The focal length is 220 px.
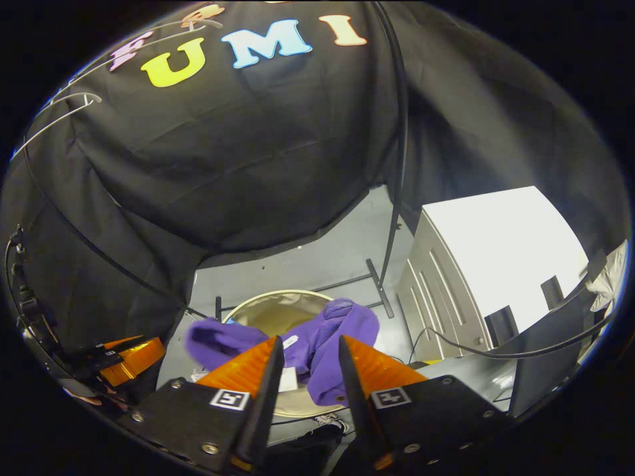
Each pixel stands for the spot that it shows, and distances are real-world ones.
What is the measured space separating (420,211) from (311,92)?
2.901ft

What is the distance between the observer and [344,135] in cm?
90.4

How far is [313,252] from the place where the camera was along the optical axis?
1.07 metres

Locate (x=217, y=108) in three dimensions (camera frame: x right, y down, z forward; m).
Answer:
(-0.422, -0.639, 0.676)

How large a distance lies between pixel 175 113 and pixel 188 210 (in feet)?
1.86

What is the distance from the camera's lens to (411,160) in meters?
1.03

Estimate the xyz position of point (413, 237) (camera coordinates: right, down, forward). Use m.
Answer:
(0.502, -0.008, 1.032)

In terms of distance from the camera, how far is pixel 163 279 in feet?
2.88

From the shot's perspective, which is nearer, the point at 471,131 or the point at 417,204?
the point at 471,131

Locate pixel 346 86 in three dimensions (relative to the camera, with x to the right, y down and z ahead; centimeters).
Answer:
(13.9, -79.2, 73.3)

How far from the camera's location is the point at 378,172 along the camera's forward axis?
1.18 meters

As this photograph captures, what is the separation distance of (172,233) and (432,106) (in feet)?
4.85

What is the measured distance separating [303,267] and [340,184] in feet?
1.71

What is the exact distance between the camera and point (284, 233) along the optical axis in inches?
43.66

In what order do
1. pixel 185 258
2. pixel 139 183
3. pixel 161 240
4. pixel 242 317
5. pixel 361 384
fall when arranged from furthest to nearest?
pixel 185 258
pixel 161 240
pixel 139 183
pixel 242 317
pixel 361 384

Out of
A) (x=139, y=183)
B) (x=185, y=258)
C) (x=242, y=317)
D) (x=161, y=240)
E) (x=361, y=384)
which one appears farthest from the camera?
(x=185, y=258)

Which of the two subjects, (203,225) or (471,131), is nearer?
(471,131)

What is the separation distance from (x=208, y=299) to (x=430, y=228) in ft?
3.55

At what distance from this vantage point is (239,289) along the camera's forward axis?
999 millimetres

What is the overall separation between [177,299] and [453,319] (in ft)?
3.98

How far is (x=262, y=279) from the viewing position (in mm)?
1018

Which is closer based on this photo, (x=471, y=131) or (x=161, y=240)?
(x=471, y=131)

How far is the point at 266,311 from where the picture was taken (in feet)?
1.81
